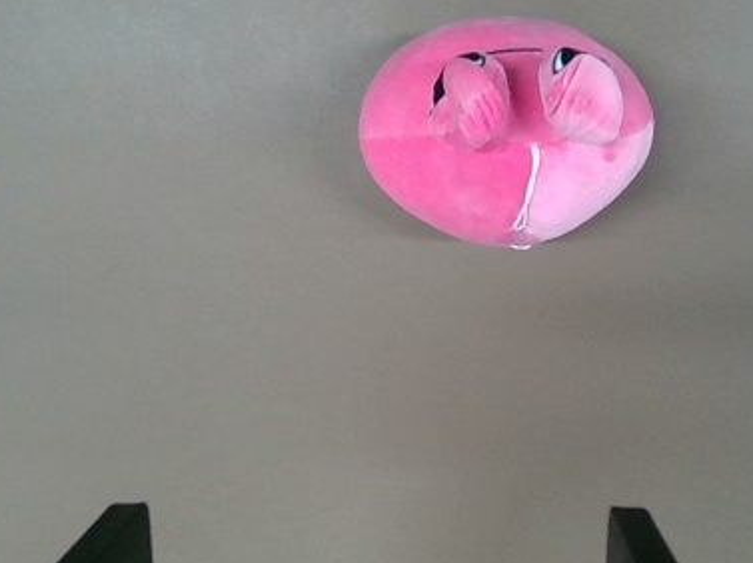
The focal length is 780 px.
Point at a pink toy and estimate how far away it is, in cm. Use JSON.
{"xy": [504, 126], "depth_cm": 42.9}
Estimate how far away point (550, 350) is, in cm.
62.0
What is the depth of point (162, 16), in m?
0.581
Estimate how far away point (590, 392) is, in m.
0.625
